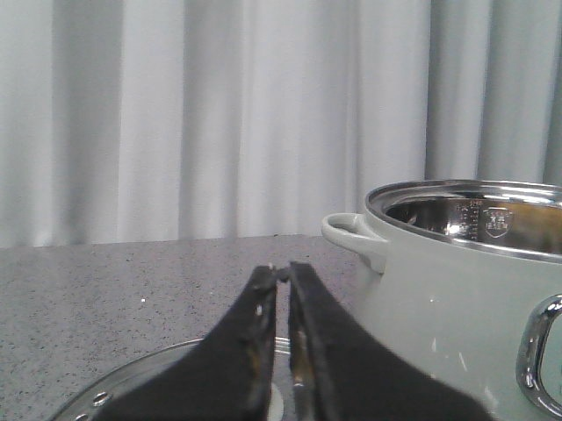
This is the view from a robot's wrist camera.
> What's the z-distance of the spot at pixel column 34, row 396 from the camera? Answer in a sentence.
The camera is 12.9 inches from the spot at pixel column 34, row 396.
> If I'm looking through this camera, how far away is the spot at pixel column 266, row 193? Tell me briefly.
27.8 inches, roughly.
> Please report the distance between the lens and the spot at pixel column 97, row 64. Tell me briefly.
Close to 25.3 inches.
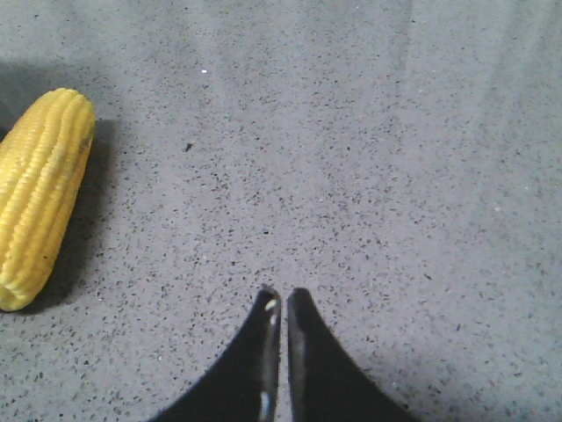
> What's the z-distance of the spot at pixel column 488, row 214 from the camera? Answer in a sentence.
The camera is 9.6 inches from the spot at pixel column 488, row 214.
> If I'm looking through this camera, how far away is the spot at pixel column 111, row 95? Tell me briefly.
13.9 inches, roughly.
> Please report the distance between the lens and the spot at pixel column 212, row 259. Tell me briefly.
Close to 9.3 inches.
